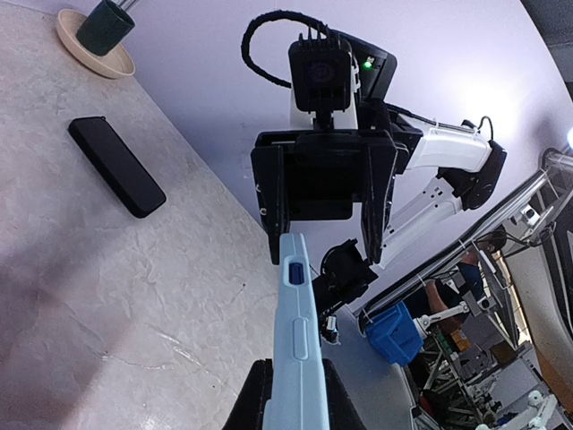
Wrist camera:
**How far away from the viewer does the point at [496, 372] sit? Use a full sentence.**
Looking through the camera, the point at [496, 372] is about 104.5 inches away.

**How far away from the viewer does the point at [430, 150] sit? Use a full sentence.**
Looking through the camera, the point at [430, 150] is about 13.9 inches away.

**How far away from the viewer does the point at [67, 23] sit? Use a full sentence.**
Looking through the camera, the point at [67, 23] is about 15.8 inches away.

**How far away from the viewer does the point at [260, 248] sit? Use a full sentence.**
Looking through the camera, the point at [260, 248] is about 23.4 inches away.

